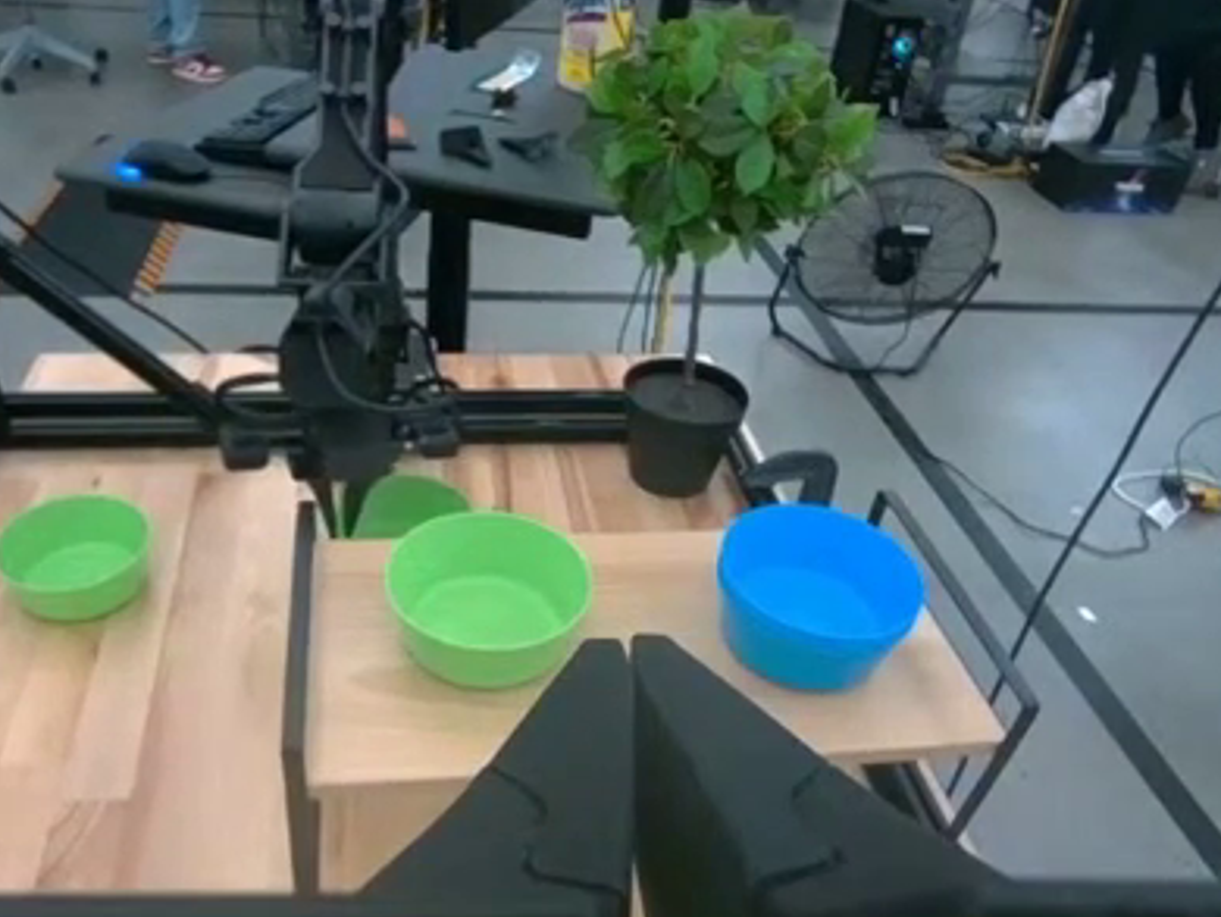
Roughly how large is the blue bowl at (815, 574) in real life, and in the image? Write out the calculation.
Real size ≈ 11.4 cm
Opposite edges: (724, 597), (925, 597)
Size in pixels = 925 − 724 = 201 px
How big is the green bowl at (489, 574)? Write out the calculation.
Real size ≈ 11.5 cm
Opposite edges: (389, 599), (590, 599)
Size in pixels = 590 − 389 = 201 px
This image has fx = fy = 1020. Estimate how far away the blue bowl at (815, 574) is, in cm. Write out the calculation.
Depth = focal length × real size ÷ size in pixels = 1020 × 11.4 ÷ 201 = 57.9 cm
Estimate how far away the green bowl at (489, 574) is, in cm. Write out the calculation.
Depth = focal length × real size ÷ size in pixels = 1020 × 11.5 ÷ 201 = 58.4 cm
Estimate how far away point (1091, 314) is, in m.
3.335
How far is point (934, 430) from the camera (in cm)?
269.2
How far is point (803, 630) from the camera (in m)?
0.558
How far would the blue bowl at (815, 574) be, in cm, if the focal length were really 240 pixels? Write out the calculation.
Depth = focal length × real size ÷ size in pixels = 240 × 11.4 ÷ 201 = 13.6 cm
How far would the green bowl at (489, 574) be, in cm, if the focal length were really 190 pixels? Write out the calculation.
Depth = focal length × real size ÷ size in pixels = 190 × 11.5 ÷ 201 = 10.9 cm
